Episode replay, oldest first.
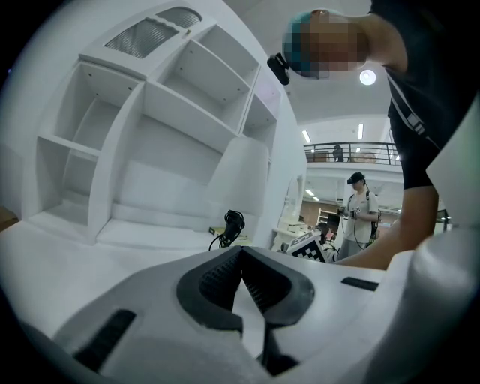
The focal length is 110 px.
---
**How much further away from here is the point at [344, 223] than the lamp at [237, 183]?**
2.347 m

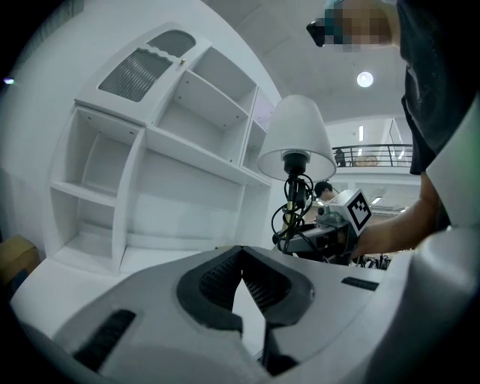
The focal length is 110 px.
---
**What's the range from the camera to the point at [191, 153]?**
0.424 m

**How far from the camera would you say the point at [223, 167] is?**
0.532 m

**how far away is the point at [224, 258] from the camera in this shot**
0.082 m

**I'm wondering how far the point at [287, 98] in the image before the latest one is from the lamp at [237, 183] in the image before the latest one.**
1.845 m

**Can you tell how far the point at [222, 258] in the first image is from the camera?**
0.080 m

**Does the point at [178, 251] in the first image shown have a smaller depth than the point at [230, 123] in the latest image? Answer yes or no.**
yes

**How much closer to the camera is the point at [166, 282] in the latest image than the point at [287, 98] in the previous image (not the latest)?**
1.259 m

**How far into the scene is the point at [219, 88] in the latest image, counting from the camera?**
0.649 m

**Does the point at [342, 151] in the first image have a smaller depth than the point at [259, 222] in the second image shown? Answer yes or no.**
no

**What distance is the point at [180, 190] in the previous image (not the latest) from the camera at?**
0.551 m

